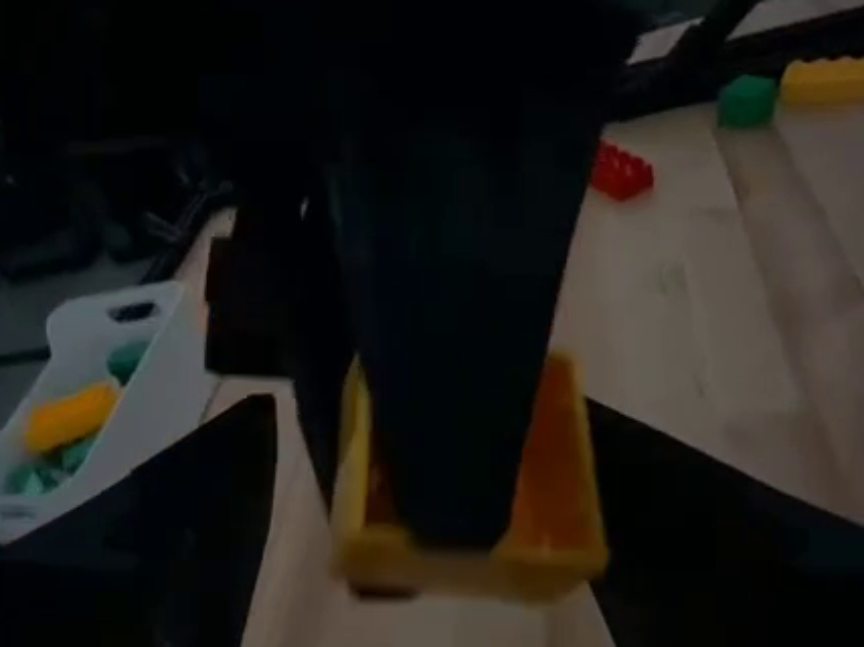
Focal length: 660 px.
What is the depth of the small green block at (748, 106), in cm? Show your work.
True span ≈ 4.2 cm
Edges: (748, 75), (748, 126)
Apparent span = 126 - 75 = 51 px
Depth = focal length · true span / apparent span = 660 · 4.2 / 51 = 54.4 cm
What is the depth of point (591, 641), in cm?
29.5
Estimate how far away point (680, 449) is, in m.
0.08
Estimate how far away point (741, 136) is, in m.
0.54
